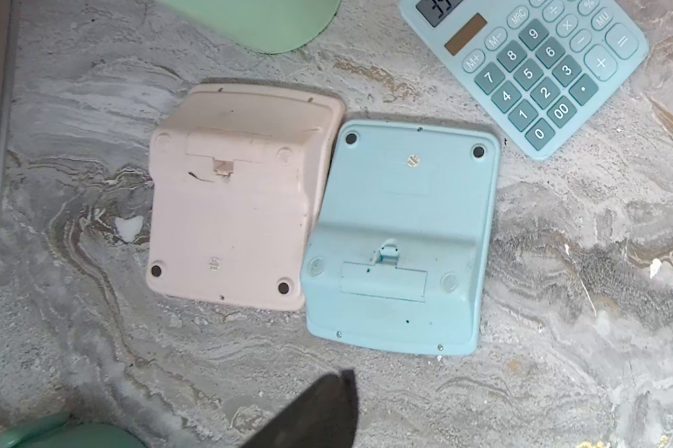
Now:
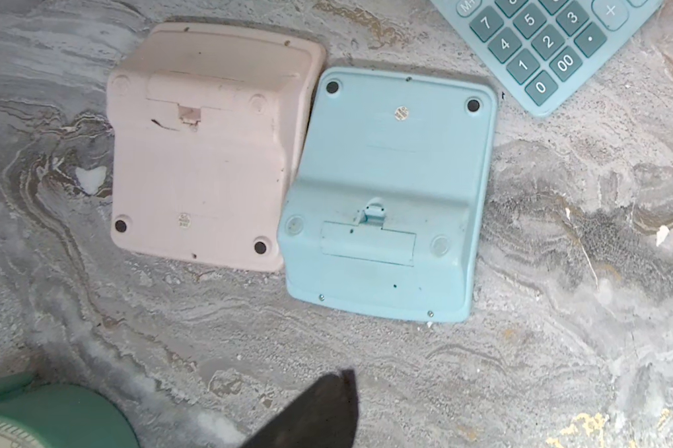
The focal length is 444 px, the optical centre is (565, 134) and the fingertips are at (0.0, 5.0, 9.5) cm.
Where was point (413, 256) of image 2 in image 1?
[424, 293]
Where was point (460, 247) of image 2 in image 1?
[467, 283]
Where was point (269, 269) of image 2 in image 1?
[290, 308]
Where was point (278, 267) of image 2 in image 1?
[299, 306]
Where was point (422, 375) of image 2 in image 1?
[432, 407]
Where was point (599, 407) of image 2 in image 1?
[600, 435]
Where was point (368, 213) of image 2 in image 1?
[383, 254]
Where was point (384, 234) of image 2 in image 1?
[398, 273]
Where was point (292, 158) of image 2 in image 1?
[314, 204]
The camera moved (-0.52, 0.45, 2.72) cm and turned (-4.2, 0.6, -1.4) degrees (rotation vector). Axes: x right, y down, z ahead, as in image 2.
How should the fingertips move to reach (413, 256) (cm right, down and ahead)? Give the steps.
Same point in image 1: (424, 293)
Lens distortion: small
With the camera's turn undone = (424, 293) rotated by (4.2, -0.6, 1.4) degrees = (419, 254)
Parallax in x = 419 - 413 = 6 px, too small to triangulate
Estimated depth ~ 25.7 cm
Right of the camera ~ -8.8 cm
Down from the camera ~ 6.6 cm
From the fingertips = (right, down, depth) - fingertips = (-8.8, 6.6, 25.7) - (0.0, 5.0, 9.5) = (-8.8, 1.6, 16.2) cm
Is that point where the fingertips would close? no
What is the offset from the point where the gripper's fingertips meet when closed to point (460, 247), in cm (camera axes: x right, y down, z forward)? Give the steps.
Same point in image 1: (467, 283)
Lens distortion: small
With the camera's turn undone = (467, 283) rotated by (4.2, -0.6, 1.4) degrees = (461, 245)
Parallax in y = 245 - 247 = -2 px, too small to triangulate
Estimated depth ~ 25.9 cm
Right of the camera ~ -6.1 cm
Down from the camera ~ 6.1 cm
From the fingertips = (right, down, depth) - fingertips = (-6.1, 6.1, 25.9) - (0.0, 5.0, 9.5) = (-6.1, 1.1, 16.4) cm
Is that point where the fingertips would close? no
